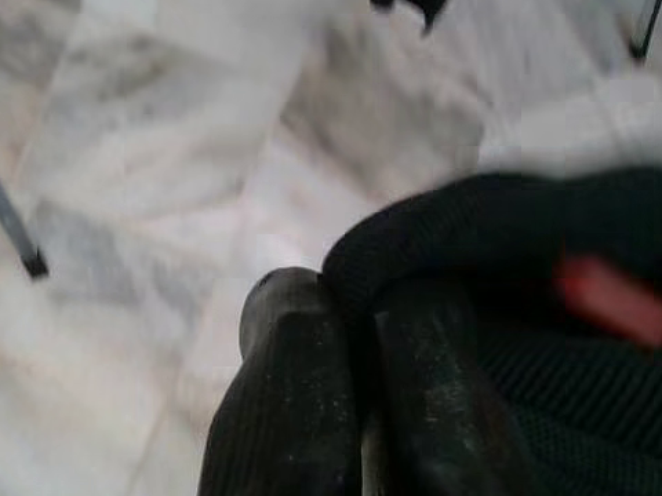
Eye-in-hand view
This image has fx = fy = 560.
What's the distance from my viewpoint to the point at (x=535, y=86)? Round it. 96cm
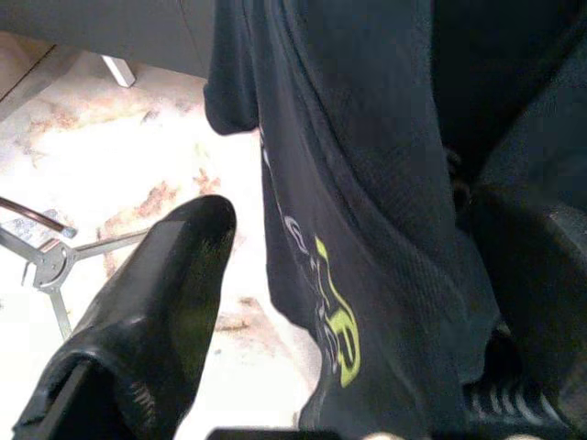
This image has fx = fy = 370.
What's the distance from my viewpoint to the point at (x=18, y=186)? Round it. 102cm
